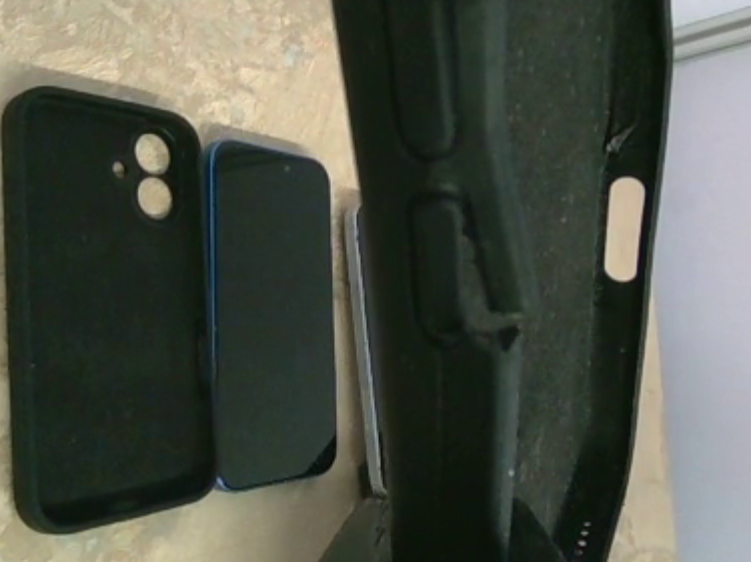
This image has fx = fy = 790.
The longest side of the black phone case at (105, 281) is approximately 15.2 centimetres.
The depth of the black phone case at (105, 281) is 28.1 centimetres.
